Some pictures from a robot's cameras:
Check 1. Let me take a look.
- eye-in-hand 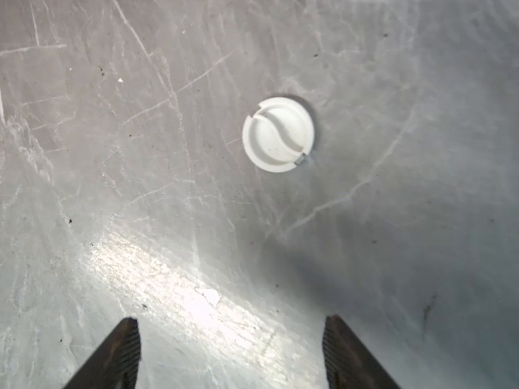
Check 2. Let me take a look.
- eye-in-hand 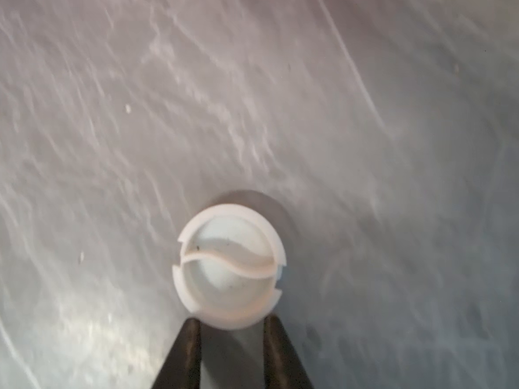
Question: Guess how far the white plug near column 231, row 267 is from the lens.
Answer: 0.095 metres

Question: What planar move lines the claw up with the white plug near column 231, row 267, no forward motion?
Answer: 0.001 metres left, then 0.018 metres up

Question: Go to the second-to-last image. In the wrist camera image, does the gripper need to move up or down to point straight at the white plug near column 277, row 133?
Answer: Up

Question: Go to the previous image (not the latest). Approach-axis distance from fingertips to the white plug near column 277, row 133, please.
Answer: 0.084 metres

